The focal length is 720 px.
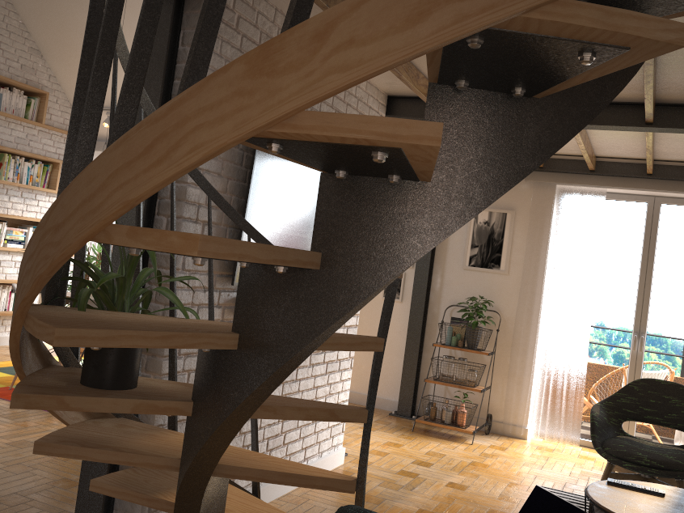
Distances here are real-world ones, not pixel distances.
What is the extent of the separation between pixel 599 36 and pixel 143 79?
905mm

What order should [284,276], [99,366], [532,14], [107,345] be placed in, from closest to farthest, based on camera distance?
[532,14] → [107,345] → [284,276] → [99,366]

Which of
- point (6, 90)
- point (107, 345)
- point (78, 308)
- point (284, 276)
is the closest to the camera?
point (107, 345)

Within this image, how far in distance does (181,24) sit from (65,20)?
4825 mm

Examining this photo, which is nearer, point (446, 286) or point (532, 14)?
point (532, 14)

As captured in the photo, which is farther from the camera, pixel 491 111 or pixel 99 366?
pixel 99 366

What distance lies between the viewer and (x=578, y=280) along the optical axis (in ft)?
20.1

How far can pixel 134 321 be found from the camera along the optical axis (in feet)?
5.85

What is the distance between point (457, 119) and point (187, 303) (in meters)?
1.76

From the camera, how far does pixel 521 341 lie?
631cm

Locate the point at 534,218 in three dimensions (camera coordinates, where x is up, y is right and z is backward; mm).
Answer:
(334, 1710, -6331)

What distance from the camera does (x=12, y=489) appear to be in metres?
3.60

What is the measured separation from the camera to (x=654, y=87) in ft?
11.8

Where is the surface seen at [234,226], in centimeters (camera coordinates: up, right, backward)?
(14, -49, -329)

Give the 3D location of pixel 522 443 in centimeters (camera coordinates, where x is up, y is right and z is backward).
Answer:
(-159, 154, -612)

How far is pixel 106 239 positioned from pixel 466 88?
826 mm

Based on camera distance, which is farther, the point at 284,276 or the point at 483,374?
the point at 483,374

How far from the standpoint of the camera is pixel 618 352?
625cm

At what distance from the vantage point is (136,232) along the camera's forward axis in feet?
4.40

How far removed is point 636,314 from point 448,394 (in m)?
1.80

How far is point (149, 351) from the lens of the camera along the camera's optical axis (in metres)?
2.94

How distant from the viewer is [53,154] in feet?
26.1

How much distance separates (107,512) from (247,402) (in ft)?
5.05
